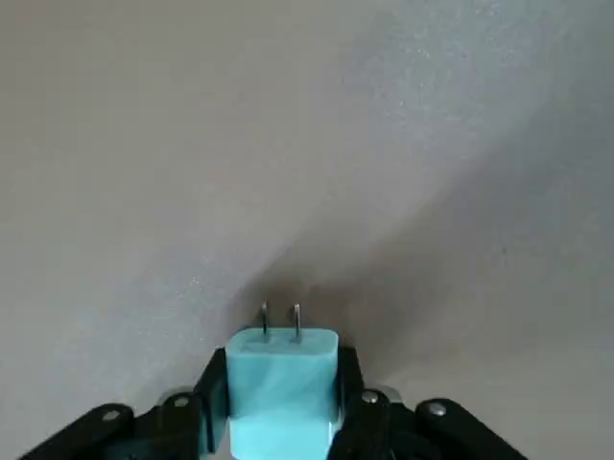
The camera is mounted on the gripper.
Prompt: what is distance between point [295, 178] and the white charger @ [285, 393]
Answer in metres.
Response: 0.080

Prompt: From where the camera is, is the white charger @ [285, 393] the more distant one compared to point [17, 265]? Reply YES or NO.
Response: NO

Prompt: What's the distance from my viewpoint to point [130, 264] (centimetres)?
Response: 16.3

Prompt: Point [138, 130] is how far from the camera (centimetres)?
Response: 15.6

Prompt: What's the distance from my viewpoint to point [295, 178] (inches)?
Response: 5.9

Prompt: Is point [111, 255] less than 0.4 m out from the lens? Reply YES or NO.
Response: YES

